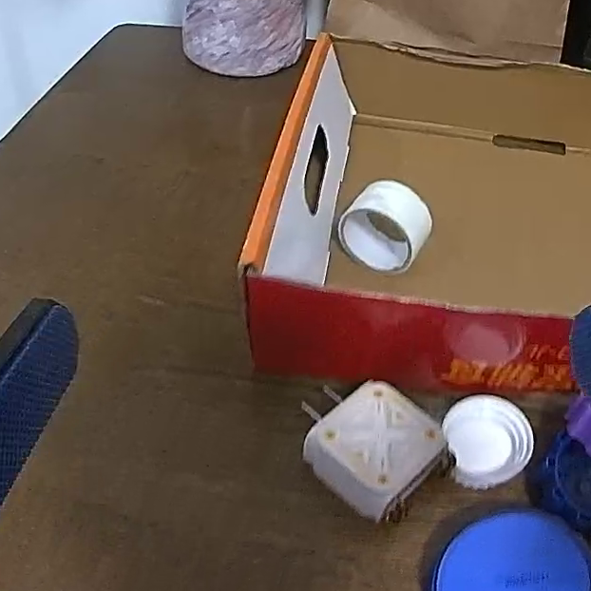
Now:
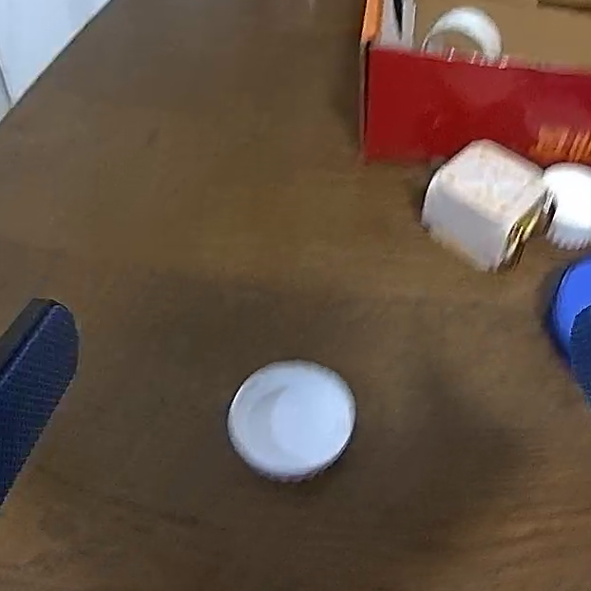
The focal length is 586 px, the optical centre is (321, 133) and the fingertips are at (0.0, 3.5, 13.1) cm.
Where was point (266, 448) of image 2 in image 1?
out of view
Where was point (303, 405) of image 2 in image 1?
out of view
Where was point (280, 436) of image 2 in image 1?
out of view
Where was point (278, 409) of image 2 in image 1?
out of view
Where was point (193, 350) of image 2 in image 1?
[53, 577]
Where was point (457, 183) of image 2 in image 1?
[338, 440]
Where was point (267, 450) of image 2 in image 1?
out of view
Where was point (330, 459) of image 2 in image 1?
out of view
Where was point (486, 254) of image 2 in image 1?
[368, 509]
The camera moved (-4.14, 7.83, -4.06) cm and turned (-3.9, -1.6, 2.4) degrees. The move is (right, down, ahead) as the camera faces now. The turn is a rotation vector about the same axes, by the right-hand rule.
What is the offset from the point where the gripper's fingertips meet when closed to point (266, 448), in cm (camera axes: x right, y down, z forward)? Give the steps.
Same point in image 1: out of view, so can't triangulate
Depth ≈ 16.8 cm
Right of the camera ≈ -1.8 cm
Down from the camera ≈ 10.1 cm
From the fingertips = (right, down, depth) − fingertips = (-1.8, 10.1, 16.8) − (0.0, 3.5, 13.1) = (-1.8, 6.6, 3.7) cm
Between the fingers? no
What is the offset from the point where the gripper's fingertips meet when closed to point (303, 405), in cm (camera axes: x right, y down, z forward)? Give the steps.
Same point in image 1: out of view, so can't triangulate
Depth ≈ 18.0 cm
Right of the camera ≈ -0.6 cm
Down from the camera ≈ 9.1 cm
From the fingertips = (right, down, depth) − fingertips = (-0.6, 9.1, 18.0) − (0.0, 3.5, 13.1) = (-0.6, 5.6, 4.9) cm
Between the fingers? no
